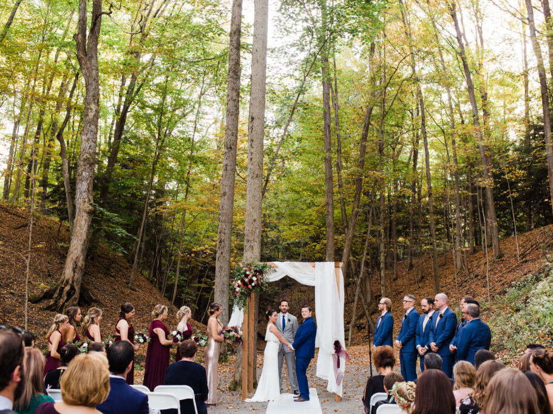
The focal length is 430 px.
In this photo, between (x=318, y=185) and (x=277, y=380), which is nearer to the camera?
(x=277, y=380)

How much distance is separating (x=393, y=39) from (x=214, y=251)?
1129 centimetres

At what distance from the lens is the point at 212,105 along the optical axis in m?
16.8

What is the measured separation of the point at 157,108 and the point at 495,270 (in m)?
13.9

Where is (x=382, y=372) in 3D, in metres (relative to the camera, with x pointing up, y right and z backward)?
(-1.55, 0.99, -4.00)

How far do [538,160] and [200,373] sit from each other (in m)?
16.2

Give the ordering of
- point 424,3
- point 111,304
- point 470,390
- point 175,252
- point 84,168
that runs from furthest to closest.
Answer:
1. point 175,252
2. point 424,3
3. point 111,304
4. point 84,168
5. point 470,390

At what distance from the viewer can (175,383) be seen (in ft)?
14.0

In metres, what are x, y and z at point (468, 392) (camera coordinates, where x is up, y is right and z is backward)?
(-1.38, 1.43, -3.19)

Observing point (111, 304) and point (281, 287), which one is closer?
point (111, 304)

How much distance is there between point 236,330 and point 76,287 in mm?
5639

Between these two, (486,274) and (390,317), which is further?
(486,274)

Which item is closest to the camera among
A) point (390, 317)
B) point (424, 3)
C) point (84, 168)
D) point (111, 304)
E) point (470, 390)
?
point (470, 390)

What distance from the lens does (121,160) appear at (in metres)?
15.4

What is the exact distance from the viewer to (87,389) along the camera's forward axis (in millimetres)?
2018

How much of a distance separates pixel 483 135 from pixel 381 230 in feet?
15.9

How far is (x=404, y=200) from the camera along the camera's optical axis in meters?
21.9

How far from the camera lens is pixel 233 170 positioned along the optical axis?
944cm

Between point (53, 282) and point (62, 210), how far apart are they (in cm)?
295

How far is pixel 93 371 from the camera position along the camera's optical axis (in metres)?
2.05

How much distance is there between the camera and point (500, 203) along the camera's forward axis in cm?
1990

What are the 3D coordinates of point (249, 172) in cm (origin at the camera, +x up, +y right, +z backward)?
(73, -58, -902)

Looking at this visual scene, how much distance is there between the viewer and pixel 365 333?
59.8 ft
